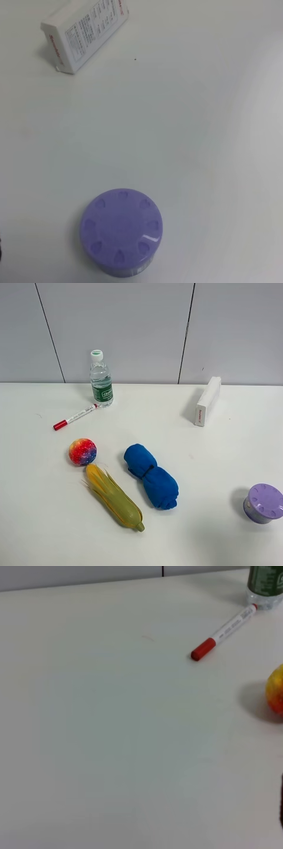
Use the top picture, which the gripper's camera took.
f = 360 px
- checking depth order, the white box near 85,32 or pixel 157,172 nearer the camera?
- pixel 157,172
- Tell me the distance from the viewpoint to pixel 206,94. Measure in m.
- 0.446 meters
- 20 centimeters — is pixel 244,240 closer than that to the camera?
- no
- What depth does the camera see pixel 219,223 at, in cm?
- 33.8 centimeters
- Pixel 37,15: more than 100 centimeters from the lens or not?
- no
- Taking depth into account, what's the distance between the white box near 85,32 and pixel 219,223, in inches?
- 11.3 inches
